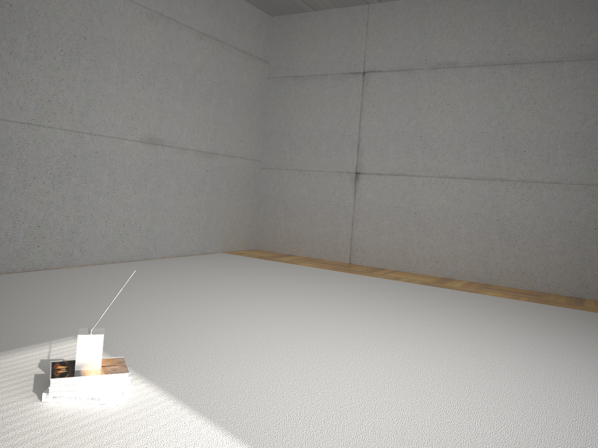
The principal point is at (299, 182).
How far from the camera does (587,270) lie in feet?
16.2

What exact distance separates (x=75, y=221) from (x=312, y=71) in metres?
3.46

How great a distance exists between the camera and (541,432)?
1.88 meters

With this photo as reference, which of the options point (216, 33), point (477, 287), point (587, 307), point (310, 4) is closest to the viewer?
point (587, 307)

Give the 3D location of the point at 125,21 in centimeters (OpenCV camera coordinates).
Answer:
(-164, -152, 488)

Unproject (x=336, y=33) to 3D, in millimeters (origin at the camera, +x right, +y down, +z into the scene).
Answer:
(471, -1867, 6453)

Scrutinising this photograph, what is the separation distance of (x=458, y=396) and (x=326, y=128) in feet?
15.0

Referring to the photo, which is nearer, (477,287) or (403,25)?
(477,287)

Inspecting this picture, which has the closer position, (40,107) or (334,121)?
(40,107)

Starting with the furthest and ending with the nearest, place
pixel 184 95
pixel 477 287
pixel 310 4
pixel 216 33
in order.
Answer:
pixel 310 4 → pixel 216 33 → pixel 184 95 → pixel 477 287

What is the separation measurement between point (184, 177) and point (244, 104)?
1.39m

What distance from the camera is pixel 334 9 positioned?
6.48 meters

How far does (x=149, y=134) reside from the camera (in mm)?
5214

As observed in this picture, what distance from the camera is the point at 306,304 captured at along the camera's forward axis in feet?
12.2

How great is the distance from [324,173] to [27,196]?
339 cm

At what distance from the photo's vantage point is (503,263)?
5.32 m

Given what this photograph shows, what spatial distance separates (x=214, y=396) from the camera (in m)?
1.97

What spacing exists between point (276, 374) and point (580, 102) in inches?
169

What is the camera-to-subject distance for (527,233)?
5.22 m

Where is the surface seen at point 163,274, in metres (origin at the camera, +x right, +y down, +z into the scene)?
(-1.18, 0.80, 4.51)

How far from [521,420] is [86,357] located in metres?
1.65

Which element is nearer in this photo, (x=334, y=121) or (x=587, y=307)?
(x=587, y=307)

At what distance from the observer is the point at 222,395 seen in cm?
199
